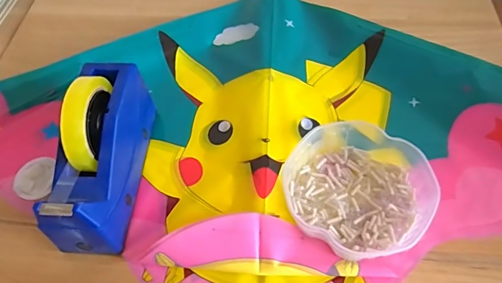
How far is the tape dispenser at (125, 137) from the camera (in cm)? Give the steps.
Opposite edges: (119, 63), (72, 252)
Real size ≈ 21.4 cm
Apparent size = sqrt((119 - 72)^2 + (252 - 63)^2) = 195 px
Focal length ≈ 400 px
Distance = focal length * real size / apparent size = 400 * 21.4 / 195 = 43.9 cm
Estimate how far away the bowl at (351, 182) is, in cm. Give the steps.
Opposite edges: (283, 190), (440, 190)
Real size ≈ 17.5 cm
Apparent size = 440 - 283 = 157 px
Distance = focal length * real size / apparent size = 400 * 17.5 / 157 = 44.6 cm
